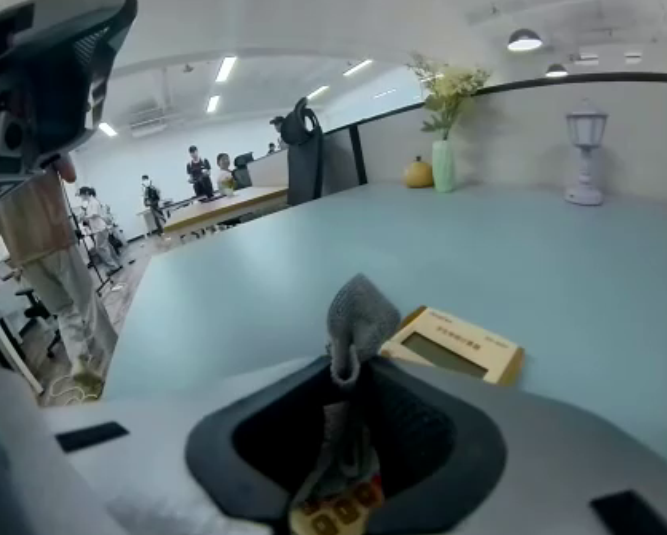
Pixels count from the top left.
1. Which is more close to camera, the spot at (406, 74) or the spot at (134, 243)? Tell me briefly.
The nearer one is the spot at (406, 74).
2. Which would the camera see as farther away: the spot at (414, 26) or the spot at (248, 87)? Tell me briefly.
That would be the spot at (248, 87).
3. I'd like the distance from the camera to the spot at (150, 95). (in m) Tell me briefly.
Somewhere near 3.4 metres.
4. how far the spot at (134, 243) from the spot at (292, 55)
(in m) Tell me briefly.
I'd say 5.3 metres.
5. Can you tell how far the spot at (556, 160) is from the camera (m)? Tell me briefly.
Approximately 0.4 metres.
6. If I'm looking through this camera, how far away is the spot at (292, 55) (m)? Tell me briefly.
That's 2.1 metres.
